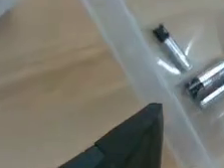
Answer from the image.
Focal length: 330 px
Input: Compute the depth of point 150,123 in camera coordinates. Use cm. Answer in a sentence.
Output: The range from the camera to point 150,123 is 8.7 cm.
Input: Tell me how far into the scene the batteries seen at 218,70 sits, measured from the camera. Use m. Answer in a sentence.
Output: The batteries seen at 218,70 has a depth from the camera of 0.277 m.
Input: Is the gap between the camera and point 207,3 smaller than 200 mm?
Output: nope
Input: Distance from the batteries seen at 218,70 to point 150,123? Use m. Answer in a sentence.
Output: As the crow flies, point 150,123 to the batteries seen at 218,70 is 0.209 m.
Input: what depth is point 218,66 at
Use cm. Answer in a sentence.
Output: Point 218,66 has a depth from the camera of 27.7 cm.
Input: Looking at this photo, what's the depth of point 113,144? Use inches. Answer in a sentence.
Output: In this image, the depth of point 113,144 is roughly 3.0 in.
